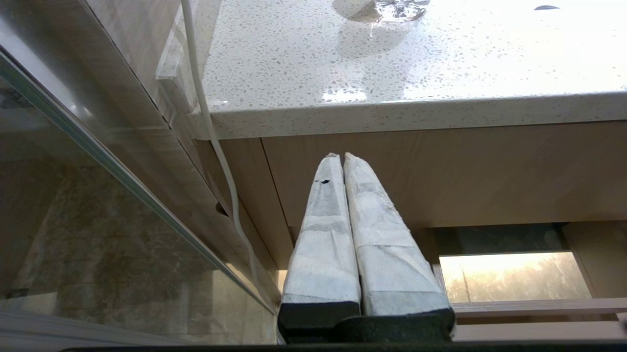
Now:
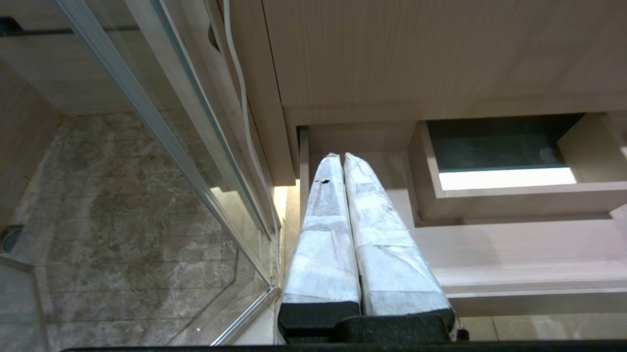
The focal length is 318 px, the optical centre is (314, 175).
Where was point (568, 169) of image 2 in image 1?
[574, 258]
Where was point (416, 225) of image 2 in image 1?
hidden
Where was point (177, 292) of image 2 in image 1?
out of view
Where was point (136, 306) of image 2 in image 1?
out of view
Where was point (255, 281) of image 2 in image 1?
out of view
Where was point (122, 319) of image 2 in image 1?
out of view
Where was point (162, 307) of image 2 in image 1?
out of view
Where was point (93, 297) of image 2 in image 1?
out of view
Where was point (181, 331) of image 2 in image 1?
out of view
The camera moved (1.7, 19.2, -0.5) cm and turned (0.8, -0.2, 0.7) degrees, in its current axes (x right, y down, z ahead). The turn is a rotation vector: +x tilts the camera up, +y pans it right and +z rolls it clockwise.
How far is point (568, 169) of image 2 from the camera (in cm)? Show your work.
In image 1: (574, 258)
Lens distortion: small
Corrected for the turn = (574, 258) rotated by (-0.8, 0.2, -0.7) degrees = (578, 260)
Shift in y = 260 - 169 = 91 px
Pixels from centre = 260 - 175 = 85 px
Depth = (focal length * move down - pixels from centre * move ahead) / shift = (318 * 19.2 - 85 * (-0.5)) / 91 = (6105.6 - (-42.5)) / 91 = 6148.1 / 91 = 67.6 cm
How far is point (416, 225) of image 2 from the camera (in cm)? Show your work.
In image 1: hidden, so can't triangulate
Depth by eye: about 60.5 cm
